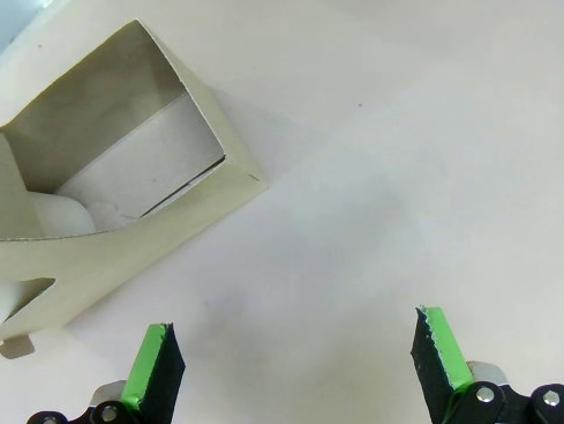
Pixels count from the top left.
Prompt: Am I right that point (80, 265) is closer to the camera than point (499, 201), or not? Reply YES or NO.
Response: YES.

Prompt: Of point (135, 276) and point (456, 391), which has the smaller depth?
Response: That's point (456, 391).

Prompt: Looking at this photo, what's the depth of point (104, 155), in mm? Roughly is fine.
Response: It's roughly 264 mm from the lens.

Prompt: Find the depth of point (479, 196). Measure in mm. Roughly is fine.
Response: Roughly 226 mm.

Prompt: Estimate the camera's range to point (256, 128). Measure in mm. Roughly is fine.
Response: I'd say 250 mm.

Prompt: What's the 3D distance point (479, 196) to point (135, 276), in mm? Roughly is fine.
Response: ~216 mm

